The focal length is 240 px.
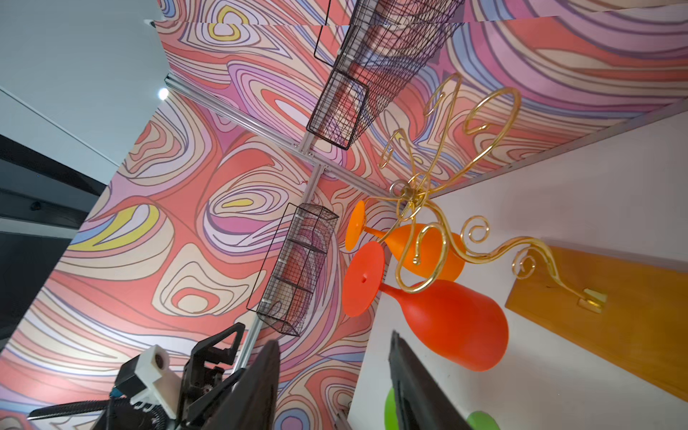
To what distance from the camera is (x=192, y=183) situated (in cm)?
79.7

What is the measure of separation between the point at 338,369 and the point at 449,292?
69.5cm

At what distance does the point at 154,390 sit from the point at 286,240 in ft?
1.74

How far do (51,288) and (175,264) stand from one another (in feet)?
1.05

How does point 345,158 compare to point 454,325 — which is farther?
point 345,158

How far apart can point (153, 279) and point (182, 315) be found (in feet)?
0.45

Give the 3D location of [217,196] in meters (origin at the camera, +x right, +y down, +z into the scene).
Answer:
(-0.385, -0.058, 0.808)

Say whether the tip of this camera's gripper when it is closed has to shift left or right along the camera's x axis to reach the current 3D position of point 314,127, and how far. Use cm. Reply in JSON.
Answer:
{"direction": "left", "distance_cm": 5.7}

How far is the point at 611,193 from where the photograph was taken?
0.37 meters

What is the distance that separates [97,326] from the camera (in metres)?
0.70

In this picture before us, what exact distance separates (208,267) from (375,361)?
611 mm

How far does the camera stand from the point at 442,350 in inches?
10.43

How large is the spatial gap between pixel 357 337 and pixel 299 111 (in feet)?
2.47

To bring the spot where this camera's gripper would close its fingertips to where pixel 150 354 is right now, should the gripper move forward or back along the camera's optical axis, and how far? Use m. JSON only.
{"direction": "forward", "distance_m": 0.228}

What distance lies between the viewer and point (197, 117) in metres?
0.82

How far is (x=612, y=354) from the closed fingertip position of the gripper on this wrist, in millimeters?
430

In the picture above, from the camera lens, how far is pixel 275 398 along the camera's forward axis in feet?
0.29

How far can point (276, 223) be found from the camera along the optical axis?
2.743ft

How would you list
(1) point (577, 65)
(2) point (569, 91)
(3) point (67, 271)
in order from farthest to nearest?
1. (3) point (67, 271)
2. (2) point (569, 91)
3. (1) point (577, 65)

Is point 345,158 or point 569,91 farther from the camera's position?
point 345,158

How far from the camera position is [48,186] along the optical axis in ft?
6.71

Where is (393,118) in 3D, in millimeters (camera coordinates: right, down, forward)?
(174, -257, 687)

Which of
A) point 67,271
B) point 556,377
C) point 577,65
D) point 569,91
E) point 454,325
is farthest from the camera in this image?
point 67,271

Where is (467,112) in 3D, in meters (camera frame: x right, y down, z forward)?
(0.320, -0.226, 0.570)

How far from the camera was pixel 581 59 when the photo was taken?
387 millimetres

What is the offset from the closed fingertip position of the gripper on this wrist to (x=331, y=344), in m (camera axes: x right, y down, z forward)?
(-0.003, 0.366, 0.733)

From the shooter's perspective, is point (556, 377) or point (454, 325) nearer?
point (454, 325)
